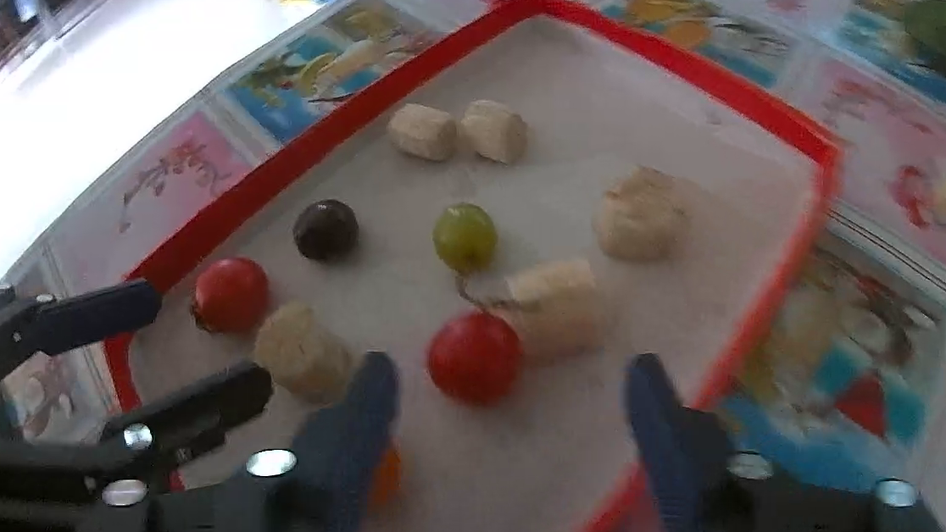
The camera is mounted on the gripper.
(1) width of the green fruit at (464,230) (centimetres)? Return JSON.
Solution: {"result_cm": 2.6}
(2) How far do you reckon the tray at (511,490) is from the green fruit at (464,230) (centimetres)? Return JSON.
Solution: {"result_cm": 9.7}
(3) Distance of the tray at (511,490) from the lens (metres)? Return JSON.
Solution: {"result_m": 0.159}
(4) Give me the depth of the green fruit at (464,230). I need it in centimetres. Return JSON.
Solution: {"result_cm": 19.8}
